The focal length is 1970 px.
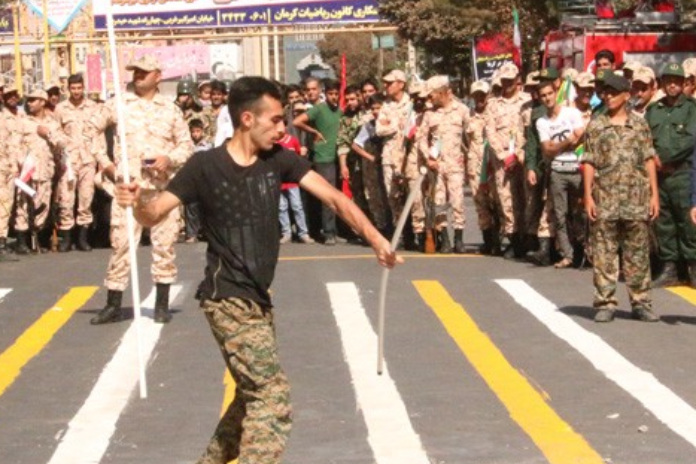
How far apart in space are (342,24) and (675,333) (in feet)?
204

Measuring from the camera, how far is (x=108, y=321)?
1554 cm

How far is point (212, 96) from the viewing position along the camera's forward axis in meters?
25.7

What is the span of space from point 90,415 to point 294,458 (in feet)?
6.17

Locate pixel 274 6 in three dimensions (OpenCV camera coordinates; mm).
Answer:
(-2814, -8677, 75616)

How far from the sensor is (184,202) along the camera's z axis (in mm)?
8592

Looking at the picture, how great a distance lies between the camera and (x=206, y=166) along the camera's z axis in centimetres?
859

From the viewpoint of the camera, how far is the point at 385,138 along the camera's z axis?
22.6 m

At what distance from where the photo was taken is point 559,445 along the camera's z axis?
10.0 meters

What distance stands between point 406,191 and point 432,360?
9063mm

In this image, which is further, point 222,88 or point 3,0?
point 3,0

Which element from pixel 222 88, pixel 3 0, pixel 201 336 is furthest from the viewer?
pixel 3 0

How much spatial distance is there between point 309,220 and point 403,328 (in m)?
10.1

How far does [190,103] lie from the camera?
25583mm

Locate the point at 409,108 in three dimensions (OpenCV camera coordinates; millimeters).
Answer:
(688, -1393, 22146)

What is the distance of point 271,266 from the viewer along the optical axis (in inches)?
337

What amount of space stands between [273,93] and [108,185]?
5.25 m

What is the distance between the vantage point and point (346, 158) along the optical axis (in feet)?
79.4

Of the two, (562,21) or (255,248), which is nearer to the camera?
(255,248)

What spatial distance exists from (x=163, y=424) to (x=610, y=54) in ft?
35.9

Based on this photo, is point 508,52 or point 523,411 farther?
point 508,52

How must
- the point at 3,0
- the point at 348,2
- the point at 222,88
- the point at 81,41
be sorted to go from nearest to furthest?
the point at 222,88, the point at 3,0, the point at 81,41, the point at 348,2

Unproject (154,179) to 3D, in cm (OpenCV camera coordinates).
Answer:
(-144, -39, 1461)
